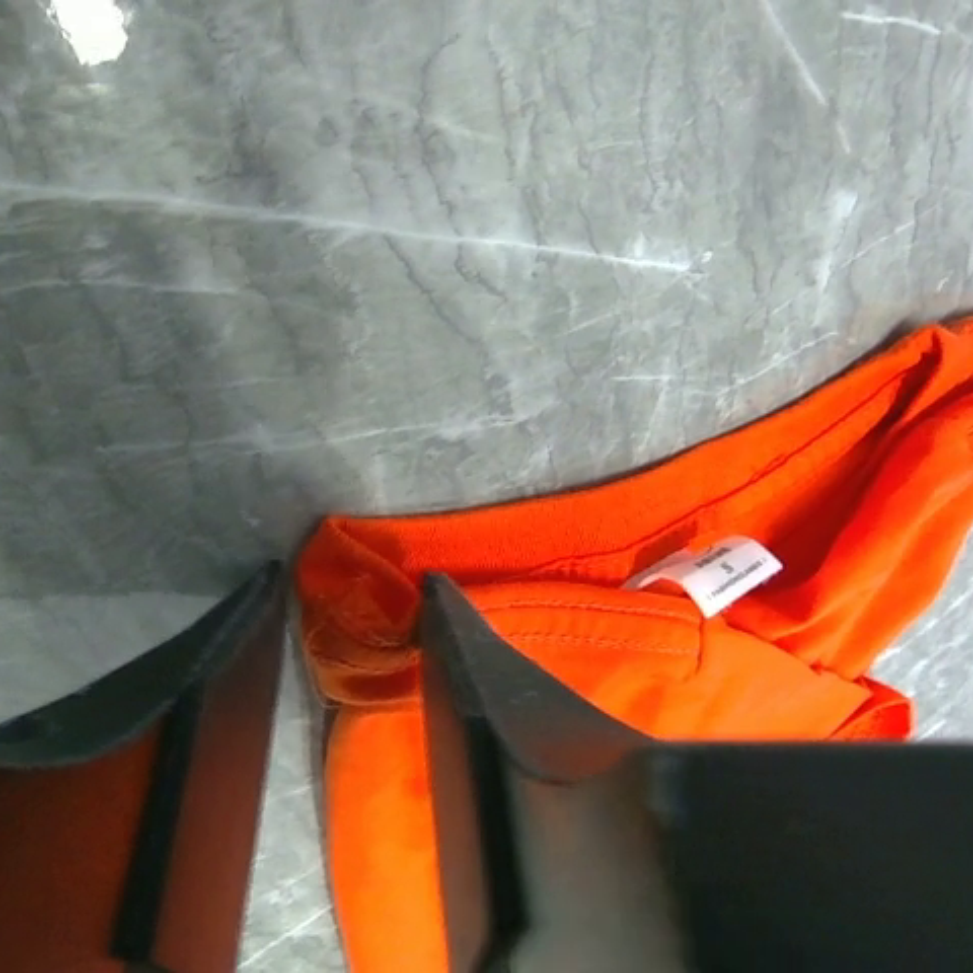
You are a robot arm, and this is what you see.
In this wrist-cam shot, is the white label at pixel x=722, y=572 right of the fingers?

yes

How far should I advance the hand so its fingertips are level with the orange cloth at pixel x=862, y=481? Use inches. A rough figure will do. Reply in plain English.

The orange cloth at pixel x=862, y=481 lies ahead of the gripper tips, along the gripper axis, by 2 in.

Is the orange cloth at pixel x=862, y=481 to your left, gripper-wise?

no

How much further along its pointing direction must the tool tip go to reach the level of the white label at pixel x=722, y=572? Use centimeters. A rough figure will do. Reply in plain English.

The forward distance from the fingertips along the approach axis to the white label at pixel x=722, y=572 is 2 cm.

